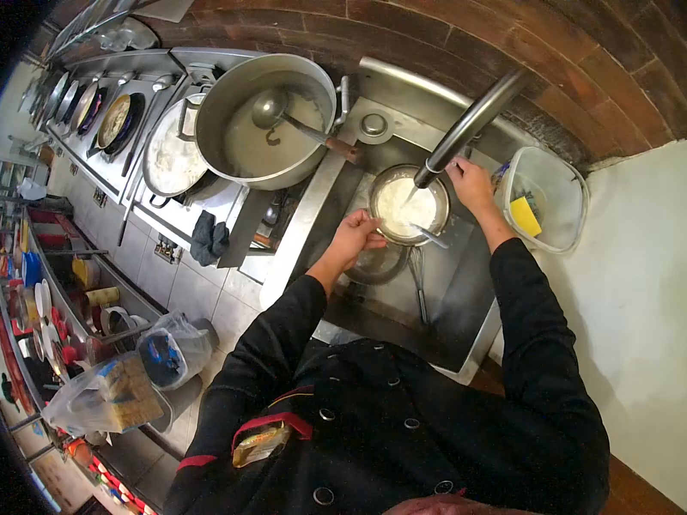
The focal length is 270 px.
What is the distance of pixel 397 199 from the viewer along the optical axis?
579mm

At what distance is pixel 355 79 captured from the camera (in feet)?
1.990

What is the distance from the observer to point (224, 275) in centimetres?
157.7

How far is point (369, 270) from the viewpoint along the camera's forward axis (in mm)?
977

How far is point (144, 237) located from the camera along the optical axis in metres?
1.537

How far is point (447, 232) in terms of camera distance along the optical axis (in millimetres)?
1044

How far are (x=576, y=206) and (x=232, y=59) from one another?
3.621 ft

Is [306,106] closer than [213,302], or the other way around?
[306,106]

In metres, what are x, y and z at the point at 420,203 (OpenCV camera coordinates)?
(0.174, -0.125, 0.577)

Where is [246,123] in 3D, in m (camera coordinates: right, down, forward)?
(-0.292, -0.386, 0.665)

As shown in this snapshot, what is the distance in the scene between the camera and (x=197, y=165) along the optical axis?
67.3 centimetres

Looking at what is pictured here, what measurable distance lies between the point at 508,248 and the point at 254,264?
4.879ft

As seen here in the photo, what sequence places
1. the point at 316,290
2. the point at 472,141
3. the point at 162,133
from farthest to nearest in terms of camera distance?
the point at 162,133 > the point at 472,141 > the point at 316,290

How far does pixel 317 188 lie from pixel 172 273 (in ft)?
4.880

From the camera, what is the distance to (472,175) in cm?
44.9

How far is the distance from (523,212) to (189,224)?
3.228 ft

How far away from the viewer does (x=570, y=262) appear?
0.423 metres

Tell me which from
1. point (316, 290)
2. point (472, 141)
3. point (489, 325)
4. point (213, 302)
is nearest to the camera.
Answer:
point (316, 290)

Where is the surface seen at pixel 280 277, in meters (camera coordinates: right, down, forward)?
(-0.159, 0.050, 0.650)

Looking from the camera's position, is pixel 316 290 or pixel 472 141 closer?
pixel 316 290

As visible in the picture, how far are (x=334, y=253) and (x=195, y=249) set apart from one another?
505mm

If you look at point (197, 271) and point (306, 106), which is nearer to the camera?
point (306, 106)

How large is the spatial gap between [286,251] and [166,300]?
4.836 feet
